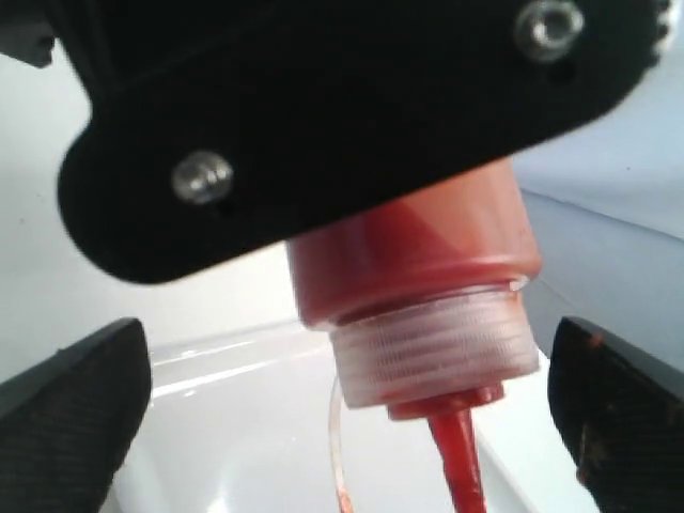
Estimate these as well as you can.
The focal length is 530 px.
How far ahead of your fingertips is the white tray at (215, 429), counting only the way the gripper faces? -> Roughly 4.6 in ahead of the tips.
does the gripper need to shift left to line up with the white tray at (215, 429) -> Yes.
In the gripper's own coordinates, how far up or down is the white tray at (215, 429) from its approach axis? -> The gripper should go 4.4 in down.
